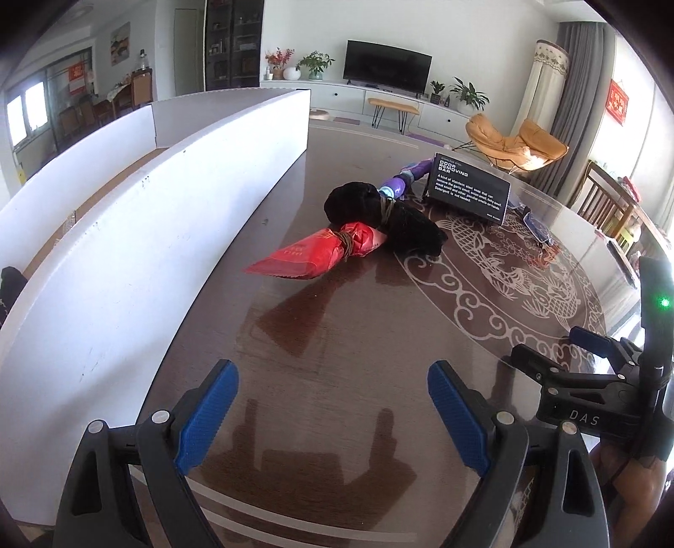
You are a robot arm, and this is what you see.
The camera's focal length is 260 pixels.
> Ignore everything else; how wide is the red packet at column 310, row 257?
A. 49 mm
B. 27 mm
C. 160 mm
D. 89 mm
B. 27 mm
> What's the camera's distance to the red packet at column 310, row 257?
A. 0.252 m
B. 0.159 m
B. 0.159 m
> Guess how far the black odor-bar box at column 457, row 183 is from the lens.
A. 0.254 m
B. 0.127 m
A. 0.254 m
